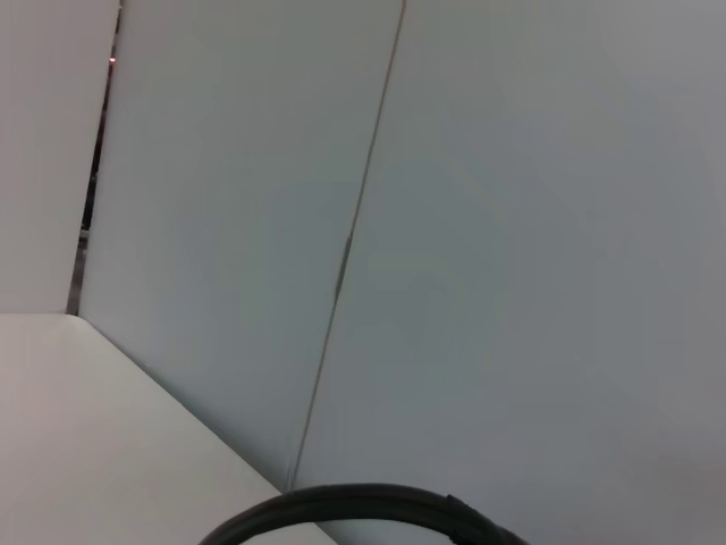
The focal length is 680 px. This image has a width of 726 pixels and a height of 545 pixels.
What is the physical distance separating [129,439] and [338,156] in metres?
0.28

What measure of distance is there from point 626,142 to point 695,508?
0.616 ft

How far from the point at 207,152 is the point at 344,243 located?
192 millimetres

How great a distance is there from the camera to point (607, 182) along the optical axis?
0.37 meters

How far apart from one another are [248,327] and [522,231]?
0.27 meters

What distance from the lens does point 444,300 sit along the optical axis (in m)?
0.45

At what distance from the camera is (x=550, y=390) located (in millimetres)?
395

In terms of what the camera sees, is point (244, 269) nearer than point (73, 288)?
Yes

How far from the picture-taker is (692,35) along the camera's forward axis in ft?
1.14

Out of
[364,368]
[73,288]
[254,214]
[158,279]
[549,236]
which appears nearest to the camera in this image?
[549,236]

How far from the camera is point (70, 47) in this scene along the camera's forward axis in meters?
0.70

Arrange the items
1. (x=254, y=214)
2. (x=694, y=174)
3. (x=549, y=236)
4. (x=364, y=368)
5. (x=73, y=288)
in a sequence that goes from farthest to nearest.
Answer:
(x=73, y=288) > (x=254, y=214) > (x=364, y=368) > (x=549, y=236) > (x=694, y=174)

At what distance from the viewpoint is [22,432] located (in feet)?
1.74

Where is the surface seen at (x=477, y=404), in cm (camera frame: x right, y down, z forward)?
(6.6, 8.2, 42.9)

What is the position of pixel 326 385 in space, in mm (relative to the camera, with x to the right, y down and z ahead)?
(-34, 85, 523)

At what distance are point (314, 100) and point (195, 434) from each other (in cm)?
29.8

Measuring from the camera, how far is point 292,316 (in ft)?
1.80

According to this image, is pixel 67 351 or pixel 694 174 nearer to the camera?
pixel 694 174

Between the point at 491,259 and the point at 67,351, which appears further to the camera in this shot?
the point at 67,351

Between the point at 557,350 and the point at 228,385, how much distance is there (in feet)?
1.04

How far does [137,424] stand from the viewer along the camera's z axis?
1.924ft

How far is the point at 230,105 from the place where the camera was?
1.971 feet

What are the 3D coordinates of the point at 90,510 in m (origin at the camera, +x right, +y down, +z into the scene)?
(-0.185, 0.156, 0.458)
